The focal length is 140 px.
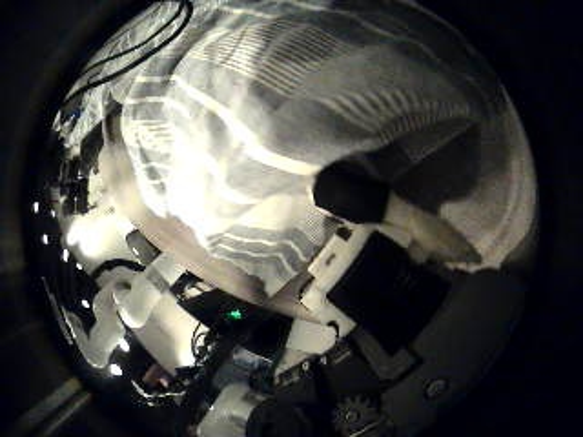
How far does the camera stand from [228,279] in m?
0.166

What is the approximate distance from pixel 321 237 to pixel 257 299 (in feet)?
0.502

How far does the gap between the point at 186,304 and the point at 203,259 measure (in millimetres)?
406

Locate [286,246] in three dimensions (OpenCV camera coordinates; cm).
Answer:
(0.0, 2.2, 9.4)

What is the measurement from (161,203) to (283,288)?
6.66 inches

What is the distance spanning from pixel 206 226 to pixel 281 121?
0.344 feet

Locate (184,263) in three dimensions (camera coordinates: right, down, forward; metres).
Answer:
(-0.189, 0.090, 0.212)

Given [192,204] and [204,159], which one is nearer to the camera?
[204,159]

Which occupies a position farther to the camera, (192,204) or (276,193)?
(192,204)

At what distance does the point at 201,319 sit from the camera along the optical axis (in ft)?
1.029

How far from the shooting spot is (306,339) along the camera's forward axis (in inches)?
7.87

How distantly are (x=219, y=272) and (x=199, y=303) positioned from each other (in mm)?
413

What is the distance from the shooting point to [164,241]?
7.73 inches

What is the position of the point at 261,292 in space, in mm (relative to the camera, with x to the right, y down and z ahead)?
(-31, 94, 153)

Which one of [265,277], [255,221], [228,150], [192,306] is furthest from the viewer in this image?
[192,306]

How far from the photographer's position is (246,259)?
12.0cm

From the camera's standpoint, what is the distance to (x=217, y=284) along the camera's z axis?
0.670 feet

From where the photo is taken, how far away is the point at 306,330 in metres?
0.216

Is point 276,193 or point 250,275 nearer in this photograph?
point 276,193

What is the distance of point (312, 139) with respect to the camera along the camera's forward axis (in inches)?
2.01

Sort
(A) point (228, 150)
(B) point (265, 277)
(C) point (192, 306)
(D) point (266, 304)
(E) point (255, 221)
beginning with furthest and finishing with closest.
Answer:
(C) point (192, 306)
(D) point (266, 304)
(B) point (265, 277)
(E) point (255, 221)
(A) point (228, 150)

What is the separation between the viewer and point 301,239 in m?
0.086
